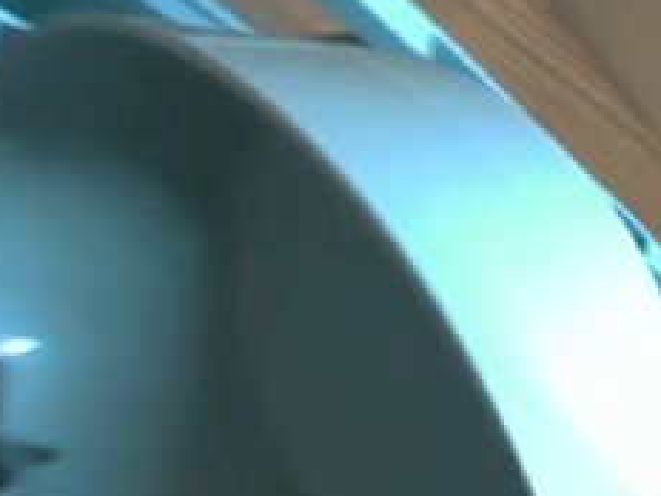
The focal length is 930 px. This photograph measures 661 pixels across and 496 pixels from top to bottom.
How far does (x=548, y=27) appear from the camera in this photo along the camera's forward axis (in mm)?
445

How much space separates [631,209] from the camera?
0.506 m

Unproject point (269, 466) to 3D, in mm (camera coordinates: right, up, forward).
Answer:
(-10, -37, 164)

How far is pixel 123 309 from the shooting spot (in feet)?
0.510

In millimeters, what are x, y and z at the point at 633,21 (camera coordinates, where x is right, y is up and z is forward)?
(151, 114, 445)

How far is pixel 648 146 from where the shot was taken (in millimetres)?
526

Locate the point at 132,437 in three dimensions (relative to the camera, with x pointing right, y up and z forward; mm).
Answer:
(-31, -31, 160)

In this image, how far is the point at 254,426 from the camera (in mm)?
164

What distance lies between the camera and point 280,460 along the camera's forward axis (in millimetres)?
164

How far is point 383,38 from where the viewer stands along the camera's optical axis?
0.202 m

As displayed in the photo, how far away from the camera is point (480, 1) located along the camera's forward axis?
0.405 m

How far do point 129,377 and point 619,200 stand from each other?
39.2cm

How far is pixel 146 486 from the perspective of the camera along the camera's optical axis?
0.526 ft
